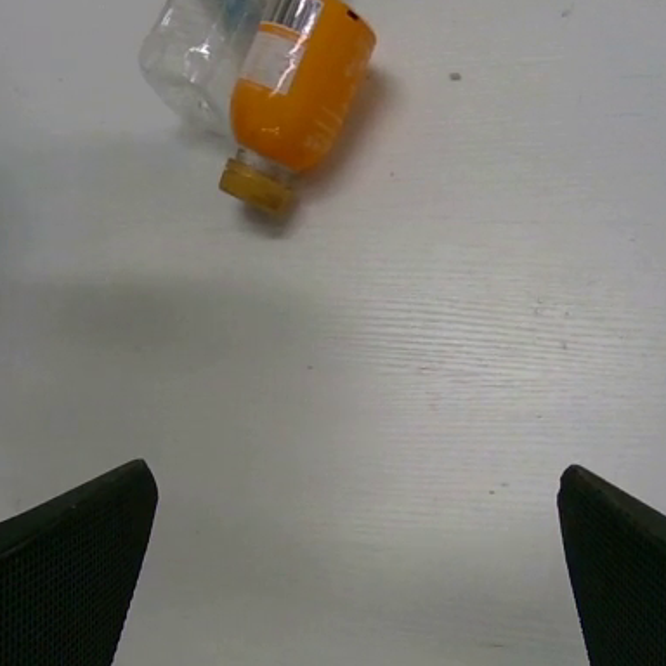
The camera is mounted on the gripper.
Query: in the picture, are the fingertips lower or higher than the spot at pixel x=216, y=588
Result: Higher.
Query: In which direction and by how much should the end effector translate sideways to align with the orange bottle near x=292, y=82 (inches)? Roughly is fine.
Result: Left by 2 inches.
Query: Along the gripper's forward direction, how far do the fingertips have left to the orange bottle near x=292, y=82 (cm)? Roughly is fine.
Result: ~28 centimeters.
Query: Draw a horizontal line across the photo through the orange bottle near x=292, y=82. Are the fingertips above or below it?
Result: Below.
